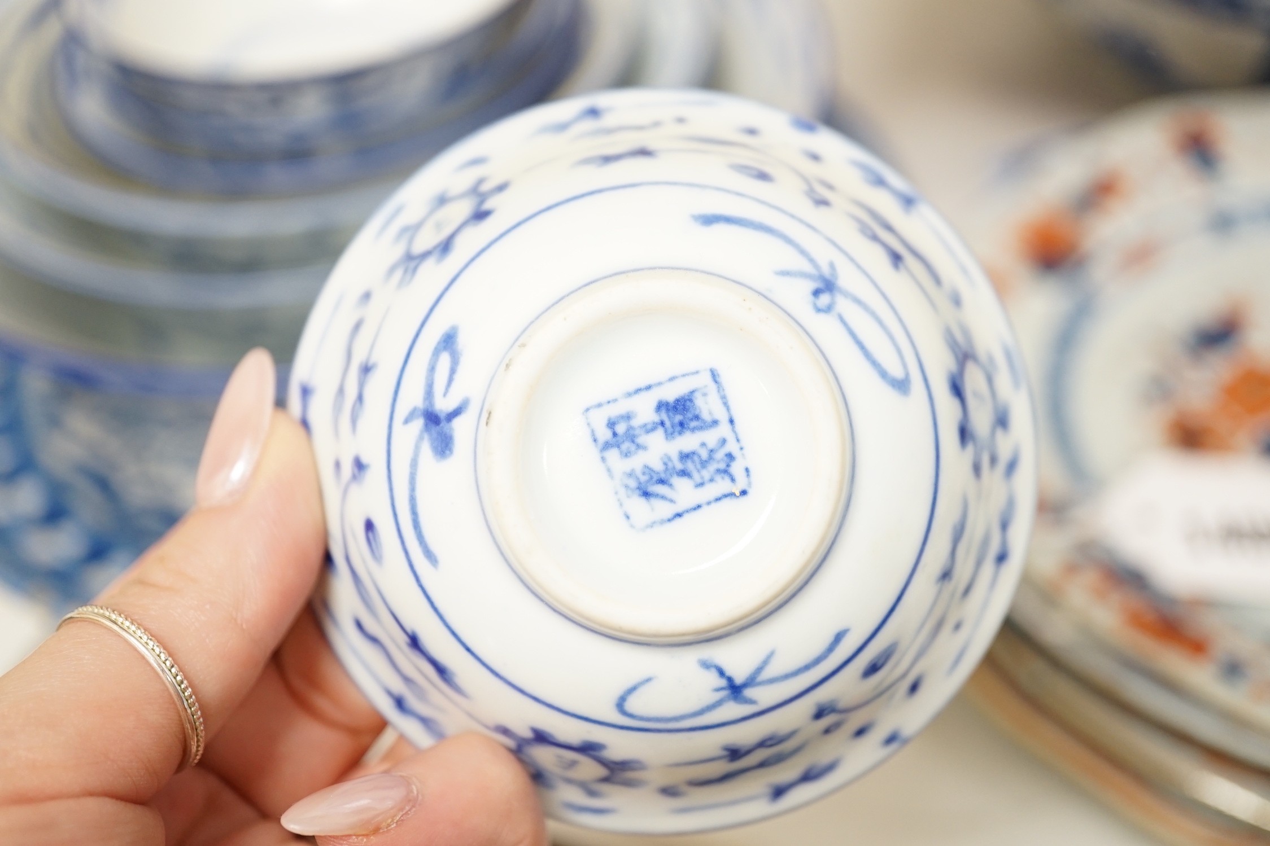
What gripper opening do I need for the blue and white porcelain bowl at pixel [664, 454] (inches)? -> roughly 3.9 in
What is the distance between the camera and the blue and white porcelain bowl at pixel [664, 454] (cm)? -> roughly 20.0 cm
